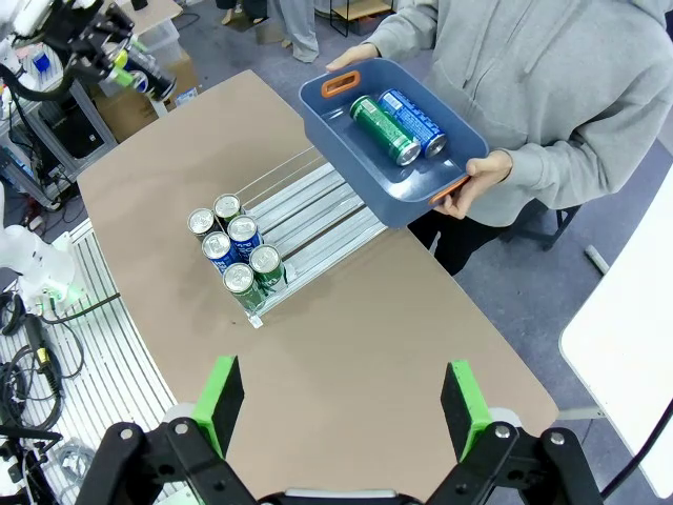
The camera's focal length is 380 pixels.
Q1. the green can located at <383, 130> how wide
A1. approx. 4.5cm

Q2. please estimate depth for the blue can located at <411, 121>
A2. approx. 59.1cm

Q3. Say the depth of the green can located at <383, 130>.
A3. approx. 59.5cm

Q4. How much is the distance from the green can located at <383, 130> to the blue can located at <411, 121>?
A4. approx. 5.1cm

